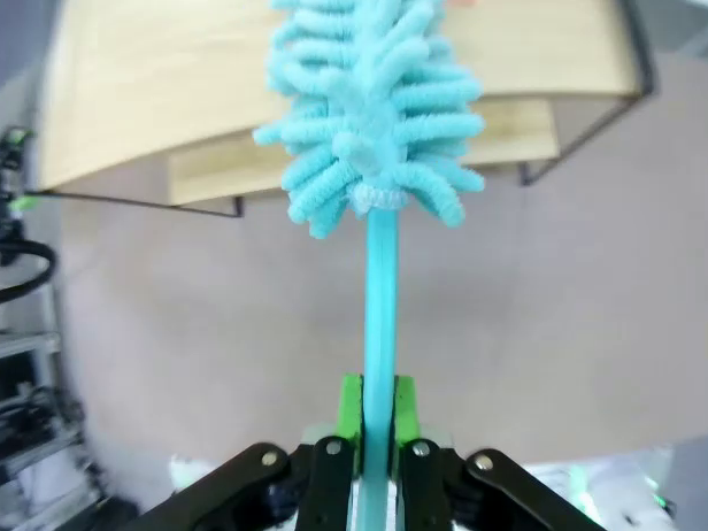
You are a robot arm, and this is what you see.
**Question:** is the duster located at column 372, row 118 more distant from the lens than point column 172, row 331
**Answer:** no

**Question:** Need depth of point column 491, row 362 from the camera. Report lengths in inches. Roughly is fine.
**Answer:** Estimated at 21 in.

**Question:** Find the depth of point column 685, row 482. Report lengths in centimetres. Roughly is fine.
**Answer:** I'd say 123 cm.

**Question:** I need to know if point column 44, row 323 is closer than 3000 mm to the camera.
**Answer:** yes

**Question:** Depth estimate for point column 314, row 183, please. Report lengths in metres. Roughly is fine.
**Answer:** It's about 0.14 m away.

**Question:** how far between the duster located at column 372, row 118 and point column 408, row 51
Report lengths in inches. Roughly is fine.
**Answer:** ~1 in

